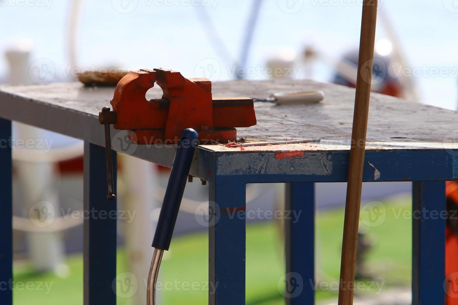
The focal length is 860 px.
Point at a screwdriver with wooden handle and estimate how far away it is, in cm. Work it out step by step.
Location: (294, 97)
Edge pixels: (254, 99), (323, 95)
Size in the image = sqrt((323 - 254)**2 + (99 - 95)**2) = 69 px
Actual size ~ 18.0 cm
Distance from the camera = focal length * actual size / size in the image = 860 * 18.0 / 69 = 224.3 cm
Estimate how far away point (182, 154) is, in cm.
151.3
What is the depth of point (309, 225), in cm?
244.7
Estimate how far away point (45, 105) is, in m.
2.121
